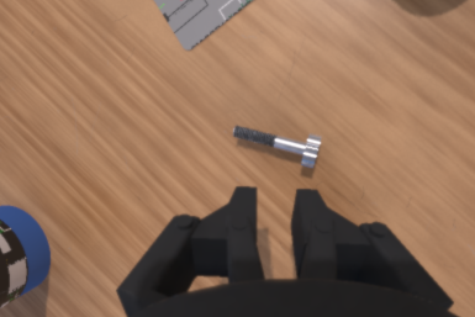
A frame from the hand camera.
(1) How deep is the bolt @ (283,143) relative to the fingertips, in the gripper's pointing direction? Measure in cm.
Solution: Roughly 3.6 centimetres.
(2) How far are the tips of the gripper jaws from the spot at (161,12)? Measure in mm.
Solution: Roughly 109 millimetres.
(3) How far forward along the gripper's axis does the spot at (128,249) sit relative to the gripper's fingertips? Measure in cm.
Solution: Roughly 3.2 centimetres.
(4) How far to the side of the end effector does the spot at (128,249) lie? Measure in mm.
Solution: 77 millimetres to the left.
